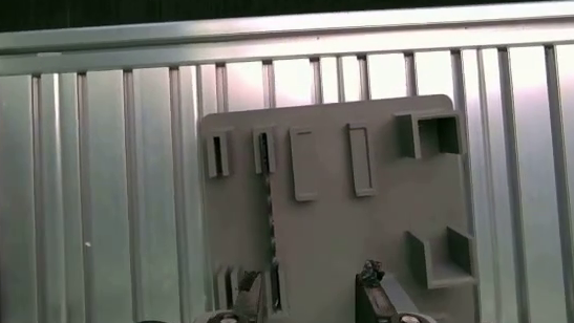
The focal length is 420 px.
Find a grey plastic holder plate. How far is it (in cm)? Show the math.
Pixel: (367, 186)
Edges: (209, 239), (466, 217)
Size in pixels = √((466 − 209)² + (239 − 217)²) = 258 px
Real size ≈ 21.0 cm
Depth = focal length × real size / size in pixels = 420 × 21.0 / 258 = 34.2 cm
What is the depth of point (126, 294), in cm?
34.1
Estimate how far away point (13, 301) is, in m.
0.341
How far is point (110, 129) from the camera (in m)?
0.348
